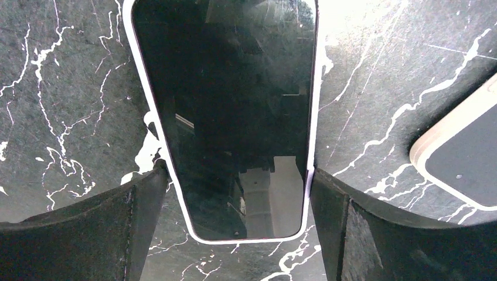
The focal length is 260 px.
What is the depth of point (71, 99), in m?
0.124
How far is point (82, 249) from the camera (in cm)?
7.4
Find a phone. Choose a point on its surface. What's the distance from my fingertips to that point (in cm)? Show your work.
Where the fingertips would meet: at (235, 173), depth ≈ 14.9 cm
Phone: at (223, 51), depth ≈ 10.6 cm
Ahead = object depth - fingertip depth = 10.6 - 14.9 = -4.3 cm
Right of the fingertips ≈ -0.3 cm
Down from the fingertips ≈ -5.6 cm
Straight-line distance = √(ahead² + right² + down²) = √((-4.3)² + (-0.3)² + (-5.6)²) = 7.1 cm
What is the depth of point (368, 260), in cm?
7.6
